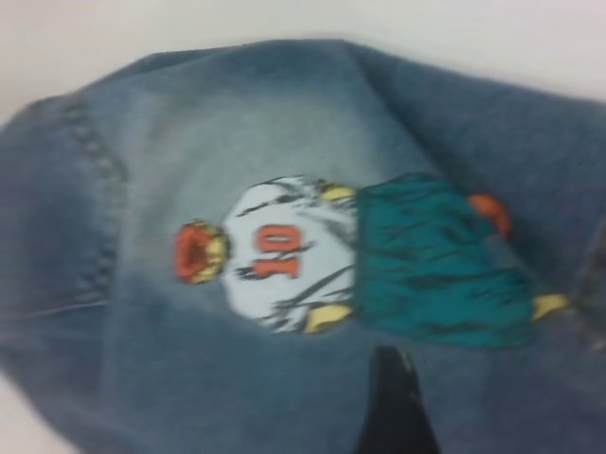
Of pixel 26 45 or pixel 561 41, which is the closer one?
pixel 561 41

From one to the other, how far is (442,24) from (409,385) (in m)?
0.236

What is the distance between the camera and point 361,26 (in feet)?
1.046

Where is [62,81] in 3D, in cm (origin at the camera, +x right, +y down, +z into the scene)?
(-18.7, -12.0, 46.1)

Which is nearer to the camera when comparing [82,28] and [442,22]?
[442,22]

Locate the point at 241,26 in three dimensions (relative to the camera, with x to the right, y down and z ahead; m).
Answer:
(-0.036, -0.133, 0.372)

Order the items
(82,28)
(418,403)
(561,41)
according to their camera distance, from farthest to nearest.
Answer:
(82,28), (561,41), (418,403)

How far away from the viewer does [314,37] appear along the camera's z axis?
0.339 m

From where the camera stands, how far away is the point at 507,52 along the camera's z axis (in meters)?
0.272

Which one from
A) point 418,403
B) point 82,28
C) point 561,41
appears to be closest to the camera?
point 418,403

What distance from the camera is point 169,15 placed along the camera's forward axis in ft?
1.341

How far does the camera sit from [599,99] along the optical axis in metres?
0.247

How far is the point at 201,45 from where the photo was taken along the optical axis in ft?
1.273

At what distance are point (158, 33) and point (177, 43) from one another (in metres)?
0.023

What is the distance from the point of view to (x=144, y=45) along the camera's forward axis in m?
0.419

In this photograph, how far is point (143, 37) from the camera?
0.422m

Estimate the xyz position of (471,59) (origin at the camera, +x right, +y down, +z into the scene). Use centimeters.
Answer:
(8.3, -8.4, 28.0)

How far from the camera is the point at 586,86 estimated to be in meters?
0.248

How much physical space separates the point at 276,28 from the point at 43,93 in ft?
0.738

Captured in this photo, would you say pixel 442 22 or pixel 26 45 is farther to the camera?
pixel 26 45

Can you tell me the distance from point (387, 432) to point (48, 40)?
49.3cm

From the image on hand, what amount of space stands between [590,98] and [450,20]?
8.2cm

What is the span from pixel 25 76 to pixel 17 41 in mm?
47
